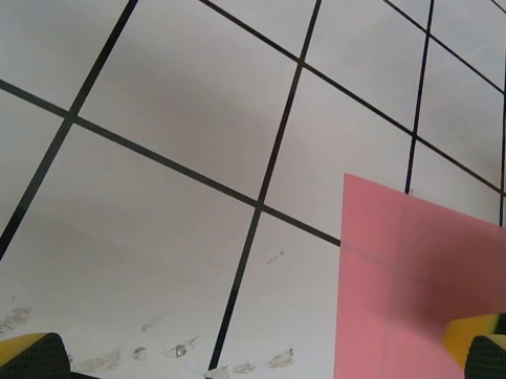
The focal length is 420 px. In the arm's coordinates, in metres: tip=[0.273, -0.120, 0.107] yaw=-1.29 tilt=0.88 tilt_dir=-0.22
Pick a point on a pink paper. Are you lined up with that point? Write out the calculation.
Pink paper: at (424, 265)
Where the gripper would land if lowered straight down: (148, 339)
Error right in the picture ≈ 0.175 m
Error up in the picture ≈ 0.043 m
Picture right, in the arm's axes = (cos(yaw), sin(yaw)) = (cos(-1.29), sin(-1.29)) = (0.277, -0.961)
Picture up, in the arm's axes = (-sin(yaw), cos(yaw)) = (0.961, 0.277)
Move = error right · picture right + error up · picture up = 0.175 · (0.277, -0.961) + 0.043 · (0.961, 0.277) = (0.090, -0.156) m
Goal = tip + move = (0.273, -0.120) + (0.090, -0.156) = (0.363, -0.276) m
Length of the move = √(0.090² + (-0.156)²) = 0.180 m
Lined up (within 0.02 m)? 0.180 ≥ 0.02, so no
